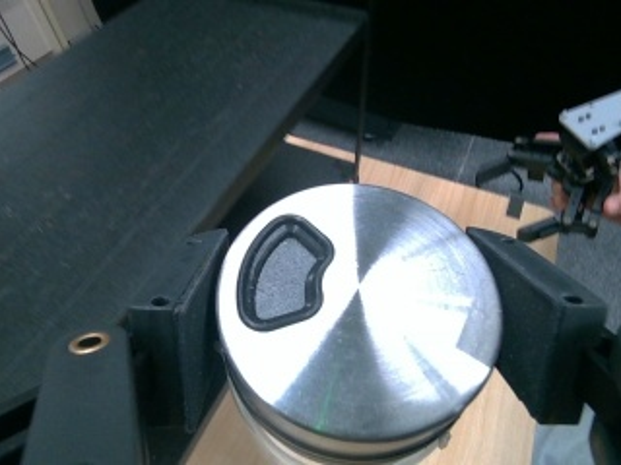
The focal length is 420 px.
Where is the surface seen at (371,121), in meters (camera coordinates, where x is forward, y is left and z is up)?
(1.759, -0.253, 0.464)

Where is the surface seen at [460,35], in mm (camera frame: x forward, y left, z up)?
(878, -312, 410)

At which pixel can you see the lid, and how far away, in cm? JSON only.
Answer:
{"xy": [358, 320], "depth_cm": 7.8}

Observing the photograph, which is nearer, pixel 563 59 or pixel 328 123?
pixel 563 59

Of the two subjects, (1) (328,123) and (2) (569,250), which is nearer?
(2) (569,250)

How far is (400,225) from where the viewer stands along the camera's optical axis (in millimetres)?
90

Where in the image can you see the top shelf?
[84, 146]

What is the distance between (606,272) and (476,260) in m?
1.60

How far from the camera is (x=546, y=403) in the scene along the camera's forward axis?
76 millimetres

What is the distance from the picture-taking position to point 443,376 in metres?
0.07

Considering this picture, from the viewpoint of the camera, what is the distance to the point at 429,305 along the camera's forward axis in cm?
8.0

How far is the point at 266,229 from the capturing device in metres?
0.09

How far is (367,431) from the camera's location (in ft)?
0.22

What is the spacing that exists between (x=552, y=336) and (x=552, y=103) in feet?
3.29

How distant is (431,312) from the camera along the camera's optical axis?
0.261ft

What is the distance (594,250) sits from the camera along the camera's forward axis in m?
1.43

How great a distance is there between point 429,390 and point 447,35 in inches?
37.98

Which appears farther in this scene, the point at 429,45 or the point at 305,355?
the point at 429,45
